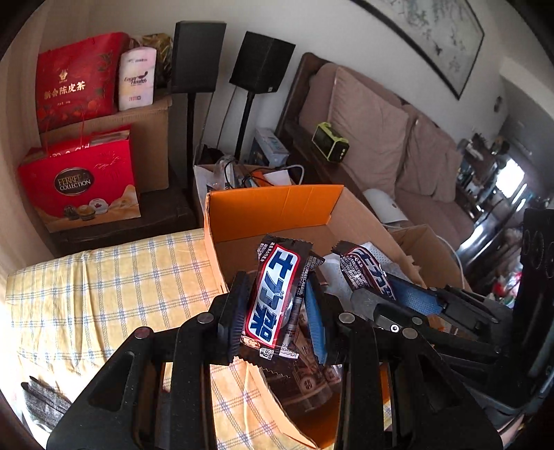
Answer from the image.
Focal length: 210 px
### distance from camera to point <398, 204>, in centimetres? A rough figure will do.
103 centimetres

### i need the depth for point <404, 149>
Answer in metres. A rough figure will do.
1.05 metres

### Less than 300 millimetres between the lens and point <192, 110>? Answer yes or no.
No

